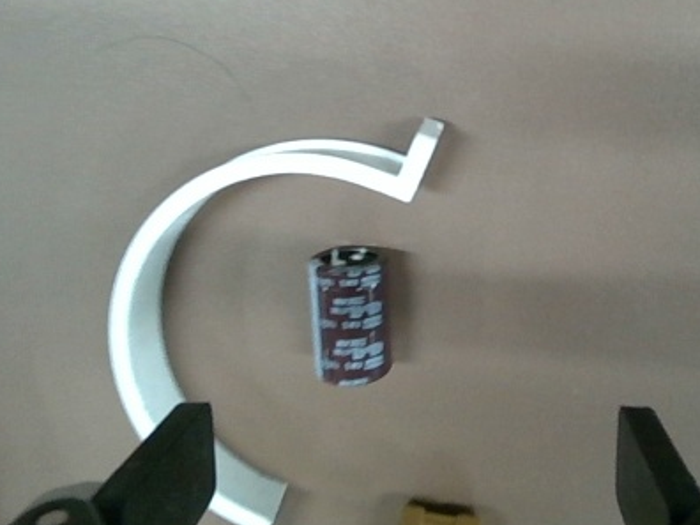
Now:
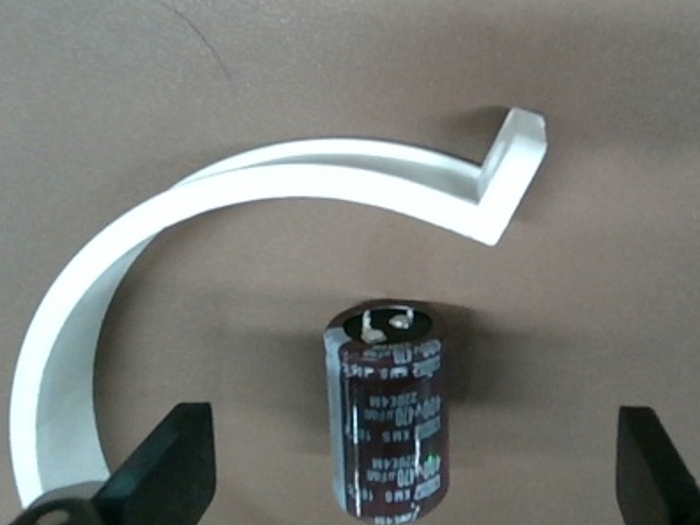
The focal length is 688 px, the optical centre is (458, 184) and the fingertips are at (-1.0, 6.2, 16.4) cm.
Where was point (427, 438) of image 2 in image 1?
[373, 328]
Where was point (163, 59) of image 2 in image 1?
[207, 90]
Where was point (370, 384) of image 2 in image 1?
[333, 290]
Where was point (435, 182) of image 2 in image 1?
[376, 165]
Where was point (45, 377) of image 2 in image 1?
[131, 297]
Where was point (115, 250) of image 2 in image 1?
[174, 212]
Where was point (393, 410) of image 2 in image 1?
[348, 308]
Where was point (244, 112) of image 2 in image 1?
[258, 123]
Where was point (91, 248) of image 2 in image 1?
[162, 209]
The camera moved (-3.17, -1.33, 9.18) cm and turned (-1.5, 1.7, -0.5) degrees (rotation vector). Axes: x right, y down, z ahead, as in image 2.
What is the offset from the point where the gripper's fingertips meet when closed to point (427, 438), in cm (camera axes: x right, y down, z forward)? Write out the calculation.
In image 1: (373, 328)
Lens distortion: small
With the camera's turn undone = (373, 328) rotated by (1.5, -1.7, 0.5) degrees = (352, 309)
Parallax in y = 309 - 438 = -129 px
Pixels from centre = 309 - 184 = 125 px
Depth = (focal length * move down - pixels from centre * move ahead) / parallax = (688 * (-1.33) - 125 * 9.18) / (-129) = (-915.04 - 1147.5) / (-129) = -2062.54 / (-129) = 16.0 cm
Right of the camera = (x - centre x) * depth / focal length = (427 - 458) * 16.0 / 688 = -0.7 cm
Down from the camera = (y - centre y) * depth / focal length = (438 - 184) * 16.0 / 688 = 5.9 cm
From the fingertips = (right, down, depth) - fingertips = (-0.7, 5.9, 16.0) - (-1.0, 6.2, 16.4) = (0.3, -0.3, -0.4) cm
Is that point where the fingertips would close? yes
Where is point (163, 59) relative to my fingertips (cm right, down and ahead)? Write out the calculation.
In image 1: (207, 90)
Lens distortion: small
With the camera's turn undone = (207, 90) rotated by (1.5, -1.7, 0.5) degrees = (183, 68)
Parallax in x = 183 - 163 = 20 px
Pixels from centre = 183 - 458 = -275 px
Depth = (focal length * move right - pixels from centre * move ahead) / parallax = (688 * (-3.17) - (-275) * 9.18) / 20 = (-2180.96 - (-2524.5)) / 20 = 343.54 / 20 = 17.2 cm
Right of the camera = (x - centre x) * depth / focal length = (163 - 458) * 17.2 / 688 = -7.4 cm
Down from the camera = (y - centre y) * depth / focal length = (59 - 184) * 17.2 / 688 = -3.1 cm
From the fingertips = (right, down, depth) - fingertips = (-7.4, -3.1, 17.2) - (-1.0, 6.2, 16.4) = (-6.4, -9.3, 0.8) cm
Is that point where the fingertips would close? no
